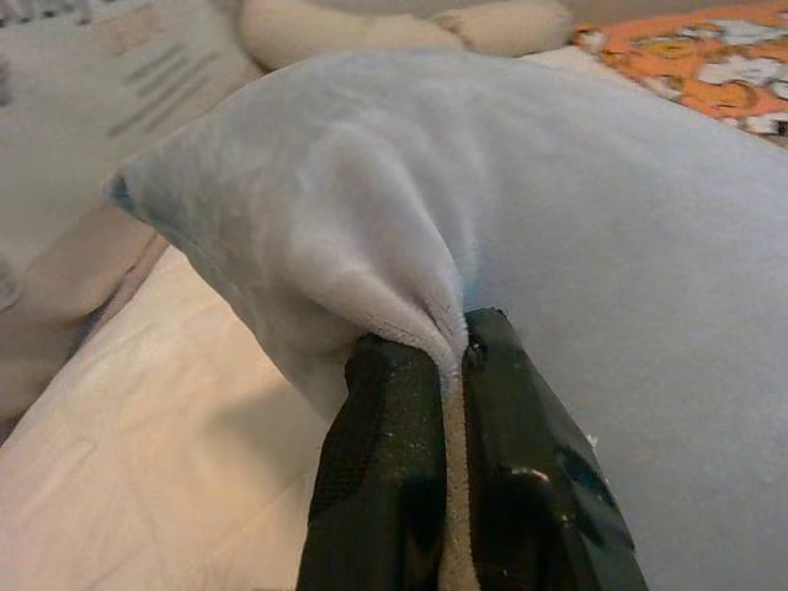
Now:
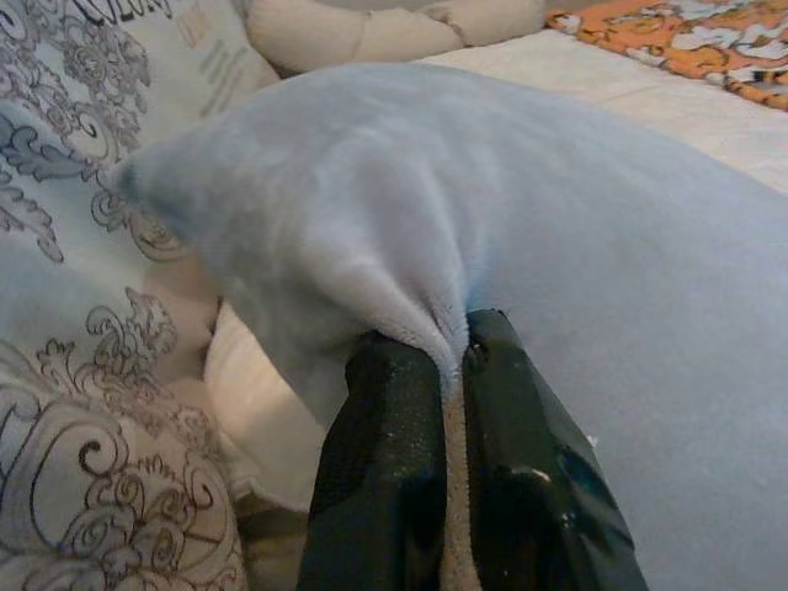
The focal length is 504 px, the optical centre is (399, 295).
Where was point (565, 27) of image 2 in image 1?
[589, 45]
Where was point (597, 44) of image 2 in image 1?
[616, 68]
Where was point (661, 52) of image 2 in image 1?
[681, 85]
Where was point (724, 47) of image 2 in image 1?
[757, 84]
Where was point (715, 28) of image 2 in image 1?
[756, 59]
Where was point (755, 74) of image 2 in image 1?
[778, 125]
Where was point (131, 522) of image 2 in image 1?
out of view
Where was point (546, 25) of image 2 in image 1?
[568, 41]
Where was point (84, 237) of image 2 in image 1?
out of view
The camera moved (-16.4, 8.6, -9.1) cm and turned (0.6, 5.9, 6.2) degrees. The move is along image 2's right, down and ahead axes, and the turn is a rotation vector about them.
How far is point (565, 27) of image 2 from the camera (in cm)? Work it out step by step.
Match in image 1: (589, 45)
Lens distortion: small
With the camera's turn undone = (589, 45) rotated by (-0.6, -5.9, -6.2) degrees = (505, 43)
Parallax in x = 505 - 565 = -60 px
Pixels from centre = 505 - 399 = 106 px
Depth = (focal length * move right - pixels from centre * move ahead) / parallax = (504 * (-16.4) - 106 * (-9.1)) / (-60) = (-8265.6 - (-964.6)) / (-60) = -7301 / (-60) = 121.7 cm
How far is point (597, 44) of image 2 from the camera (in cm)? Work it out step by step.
Match in image 1: (616, 68)
Lens distortion: small
With the camera's turn undone = (616, 68) rotated by (-0.6, -5.9, -6.2) degrees = (532, 64)
Parallax in x = 532 - 597 = -65 px
Pixels from centre = 532 - 399 = 133 px
Depth = (focal length * move right - pixels from centre * move ahead) / parallax = (504 * (-16.4) - 133 * (-9.1)) / (-65) = (-8265.6 - (-1210.3)) / (-65) = -7055.3 / (-65) = 108.5 cm
